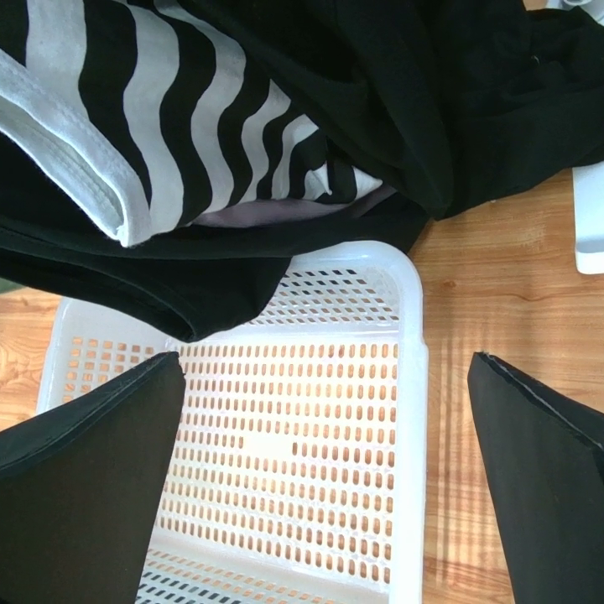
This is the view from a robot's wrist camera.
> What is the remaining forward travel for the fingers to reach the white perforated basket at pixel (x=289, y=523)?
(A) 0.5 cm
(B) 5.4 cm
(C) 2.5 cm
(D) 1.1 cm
(B)
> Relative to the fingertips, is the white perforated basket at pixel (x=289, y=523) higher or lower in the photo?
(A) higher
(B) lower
(B)
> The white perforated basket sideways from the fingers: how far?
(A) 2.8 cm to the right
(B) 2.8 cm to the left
(B)
